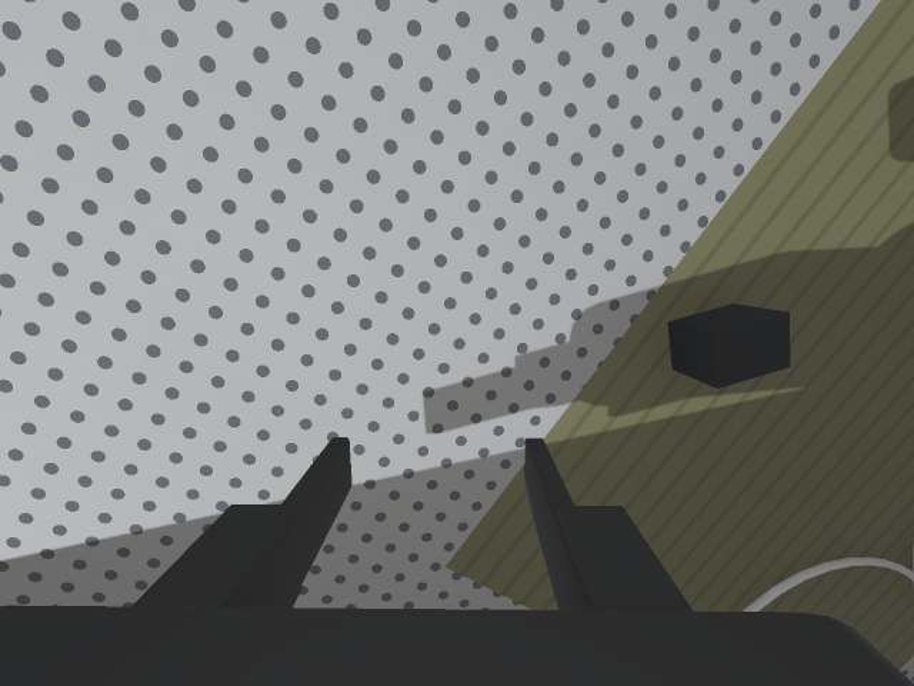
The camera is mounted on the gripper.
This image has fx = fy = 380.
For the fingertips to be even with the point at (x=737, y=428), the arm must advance 6 centimetres.
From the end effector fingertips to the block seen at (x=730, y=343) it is 13 centimetres.
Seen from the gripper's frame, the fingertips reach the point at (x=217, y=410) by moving 10 centimetres left, 1 centimetre up and 2 centimetres forward.
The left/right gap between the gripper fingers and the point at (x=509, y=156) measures 3 centimetres right.
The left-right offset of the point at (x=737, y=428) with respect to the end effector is 16 centimetres right.
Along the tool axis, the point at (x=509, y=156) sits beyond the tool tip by 3 centimetres.
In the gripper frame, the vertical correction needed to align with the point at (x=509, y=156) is 12 centimetres up.
